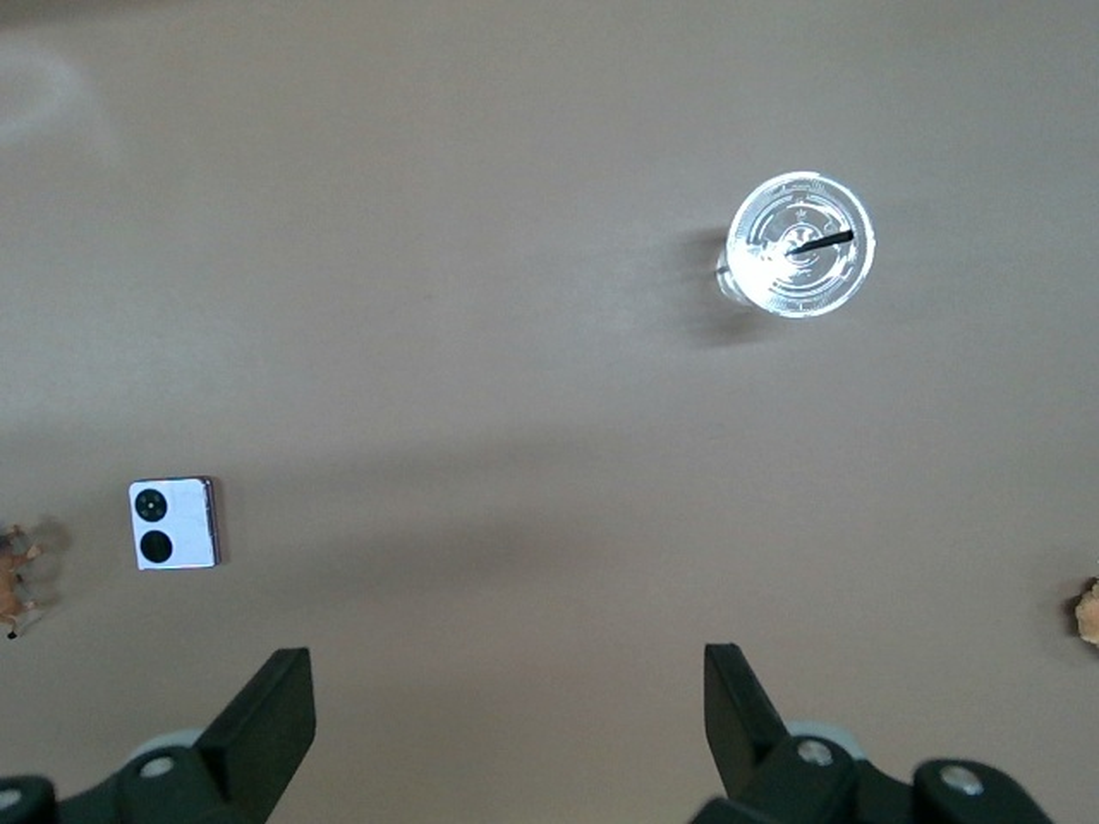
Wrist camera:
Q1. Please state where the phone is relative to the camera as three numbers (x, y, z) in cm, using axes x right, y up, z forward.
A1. (-35.5, -10.3, 61.6)

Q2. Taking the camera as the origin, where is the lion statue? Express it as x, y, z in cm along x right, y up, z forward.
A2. (-51.2, -15.4, 62.2)

